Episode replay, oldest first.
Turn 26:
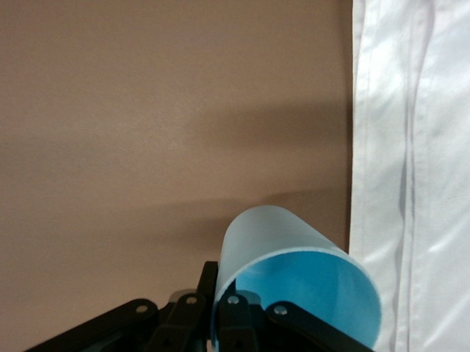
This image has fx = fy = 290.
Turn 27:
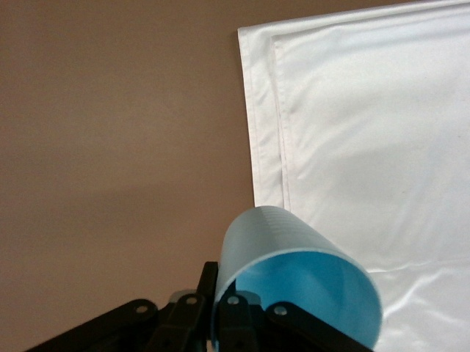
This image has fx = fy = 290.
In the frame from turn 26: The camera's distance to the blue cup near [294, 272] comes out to 0.20 m.
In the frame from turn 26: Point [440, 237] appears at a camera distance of 0.23 m.
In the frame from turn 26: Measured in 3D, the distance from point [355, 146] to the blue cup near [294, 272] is 0.10 m.
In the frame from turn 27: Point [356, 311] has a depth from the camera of 0.14 m.
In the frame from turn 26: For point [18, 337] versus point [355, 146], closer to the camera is point [355, 146].
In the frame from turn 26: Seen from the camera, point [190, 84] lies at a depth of 0.21 m.
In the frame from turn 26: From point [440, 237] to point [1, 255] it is 0.36 m.
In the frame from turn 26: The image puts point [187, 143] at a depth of 0.22 m.
